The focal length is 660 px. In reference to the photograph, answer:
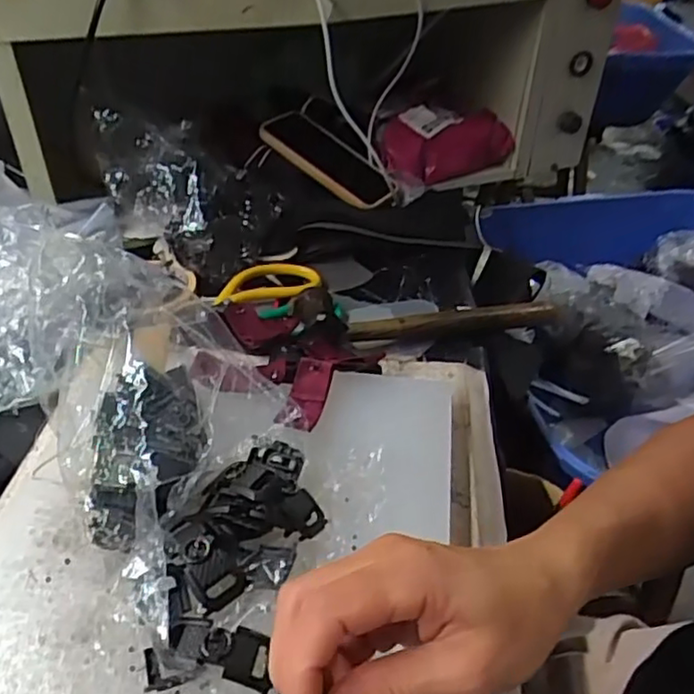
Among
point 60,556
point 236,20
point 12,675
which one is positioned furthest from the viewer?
point 236,20

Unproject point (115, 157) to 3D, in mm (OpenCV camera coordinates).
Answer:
(-232, -190, 658)

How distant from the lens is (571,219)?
3.311 ft

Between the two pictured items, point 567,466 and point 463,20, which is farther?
point 463,20

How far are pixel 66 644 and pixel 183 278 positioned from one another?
1.278ft

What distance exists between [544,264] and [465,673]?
2.462ft

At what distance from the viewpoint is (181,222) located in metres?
0.645

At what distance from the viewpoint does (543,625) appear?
252mm

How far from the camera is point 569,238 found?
983 mm

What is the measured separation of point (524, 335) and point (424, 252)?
13.5cm

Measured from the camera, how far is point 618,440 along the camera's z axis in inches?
32.34

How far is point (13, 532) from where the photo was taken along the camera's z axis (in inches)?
14.60

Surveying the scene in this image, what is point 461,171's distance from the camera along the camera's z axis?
0.815m

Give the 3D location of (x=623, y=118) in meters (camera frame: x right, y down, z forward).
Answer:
(0.582, -0.481, 1.378)

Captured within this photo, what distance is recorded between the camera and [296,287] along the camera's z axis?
62.0cm

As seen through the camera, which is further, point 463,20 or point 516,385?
point 463,20

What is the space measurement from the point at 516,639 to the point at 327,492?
0.163 metres

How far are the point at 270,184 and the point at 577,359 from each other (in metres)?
0.463

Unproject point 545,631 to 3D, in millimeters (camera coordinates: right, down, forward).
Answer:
(76, 109, 252)

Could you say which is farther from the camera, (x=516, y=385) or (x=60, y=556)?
(x=516, y=385)

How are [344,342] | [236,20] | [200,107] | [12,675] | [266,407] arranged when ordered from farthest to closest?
[200,107] > [236,20] > [344,342] > [266,407] > [12,675]

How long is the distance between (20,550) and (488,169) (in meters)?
0.682

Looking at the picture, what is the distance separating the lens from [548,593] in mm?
256
